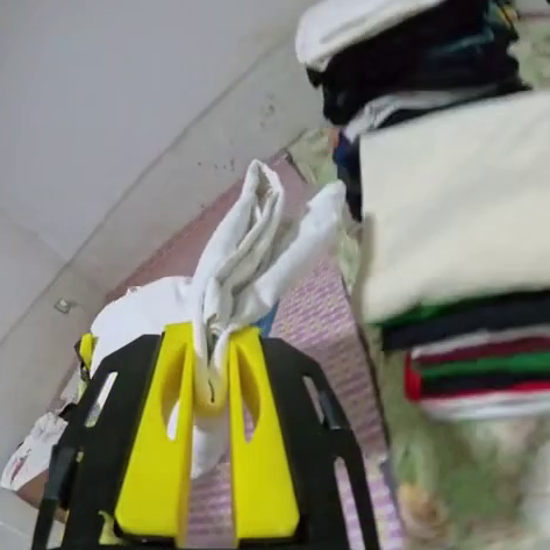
Input: Please report the distance between the lens and point 272,155. Reply in plain English.
Output: That's 1.76 m.
Input: Checking: how far is point 269,155 from my camera right now? Reply in plain English.
Output: Maybe 1.76 m.
Input: Depth reading at point 242,158? Reply in plain English.
Output: It's roughly 1.77 m from the lens.
Input: What's the distance between point 234,177 and point 242,158? Reply in plain English.
Output: 0.12 m or so.
Input: So how far away from us is point 234,177 in this picture? Reply in plain English.
Output: Approximately 1.82 m.
